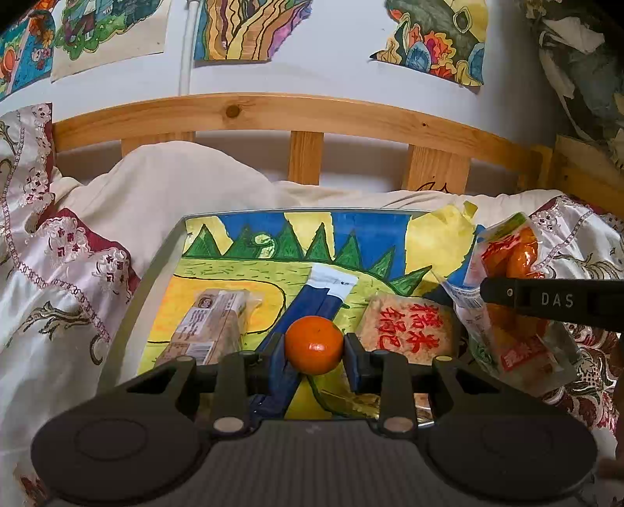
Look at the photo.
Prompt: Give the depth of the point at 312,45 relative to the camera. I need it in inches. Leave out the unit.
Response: 14.0

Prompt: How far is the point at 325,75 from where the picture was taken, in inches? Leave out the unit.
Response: 15.2

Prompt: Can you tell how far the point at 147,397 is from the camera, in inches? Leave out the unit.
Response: 2.5

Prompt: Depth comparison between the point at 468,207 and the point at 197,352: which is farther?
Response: point at 468,207

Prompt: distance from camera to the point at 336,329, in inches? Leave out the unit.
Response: 5.9

